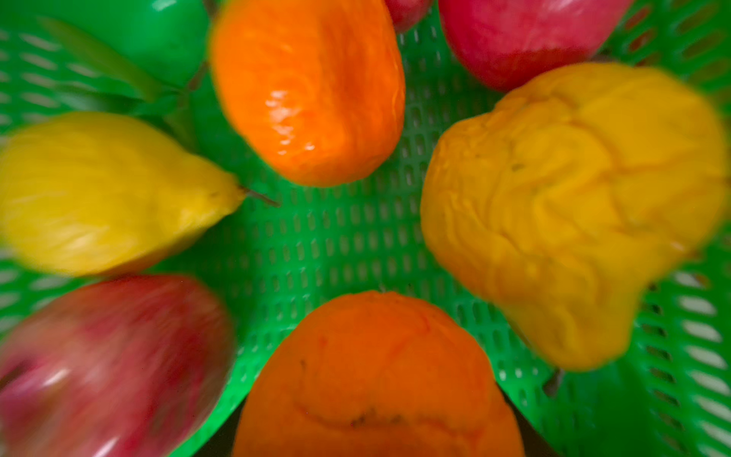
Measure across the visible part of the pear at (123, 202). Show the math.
Physical span ≈ 4.8 cm
Edge pixels: (123, 115), (123, 273)
Span in pixels = 273 - 115 = 158 px
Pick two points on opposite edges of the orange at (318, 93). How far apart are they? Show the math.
Physical span ≈ 5.7 cm
Edge pixels: (217, 93), (405, 93)
Span in pixels = 405 - 217 = 188 px
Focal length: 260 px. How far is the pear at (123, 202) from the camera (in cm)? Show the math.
Distance from the camera = focal length * physical span / span in pixels = 260 * 4.8 / 158 = 7.9 cm
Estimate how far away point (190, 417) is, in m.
0.080
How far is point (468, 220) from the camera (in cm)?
6.6
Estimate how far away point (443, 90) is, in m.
0.112
